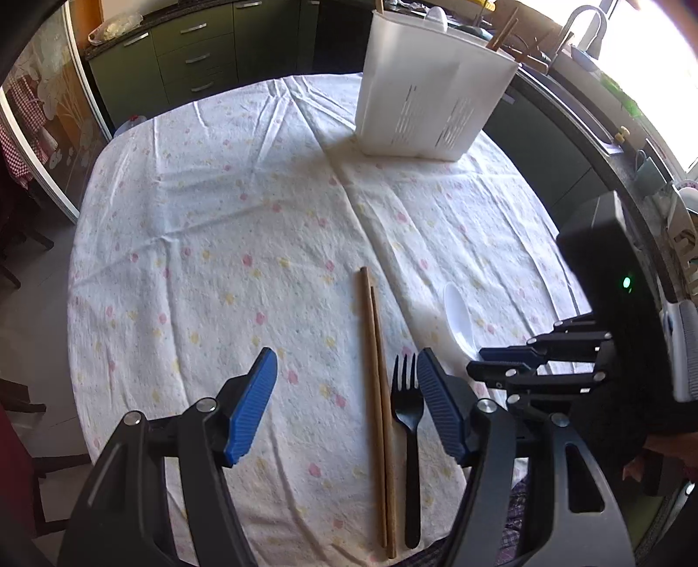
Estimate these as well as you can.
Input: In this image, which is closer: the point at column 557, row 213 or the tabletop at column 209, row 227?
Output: the tabletop at column 209, row 227
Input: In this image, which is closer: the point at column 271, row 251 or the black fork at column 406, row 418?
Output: the black fork at column 406, row 418
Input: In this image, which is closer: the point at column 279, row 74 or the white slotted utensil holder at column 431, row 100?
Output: the white slotted utensil holder at column 431, row 100
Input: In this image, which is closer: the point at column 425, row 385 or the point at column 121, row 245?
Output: the point at column 425, row 385
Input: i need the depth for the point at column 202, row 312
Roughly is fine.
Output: 19 cm
